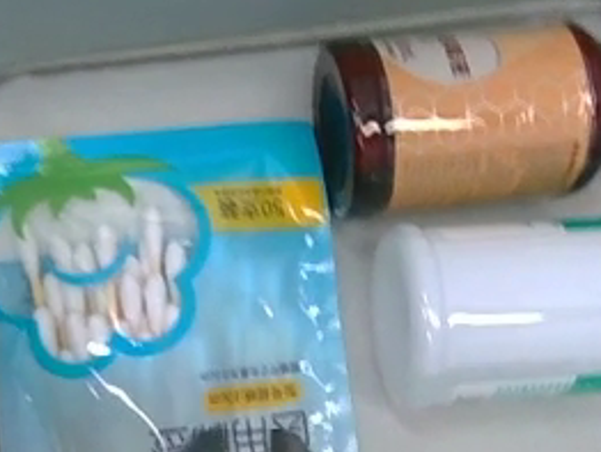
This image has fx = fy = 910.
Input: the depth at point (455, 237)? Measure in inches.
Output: Looks like 8.5 inches.
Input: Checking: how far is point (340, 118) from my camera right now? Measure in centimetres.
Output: Depth: 21.9 centimetres.
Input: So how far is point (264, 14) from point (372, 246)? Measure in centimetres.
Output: 6.9 centimetres or so.
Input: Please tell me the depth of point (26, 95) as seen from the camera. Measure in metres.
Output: The camera is 0.254 metres from point (26, 95).
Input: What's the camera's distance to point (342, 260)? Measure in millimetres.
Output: It's roughly 256 millimetres from the lens.
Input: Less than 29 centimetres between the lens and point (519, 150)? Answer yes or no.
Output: yes
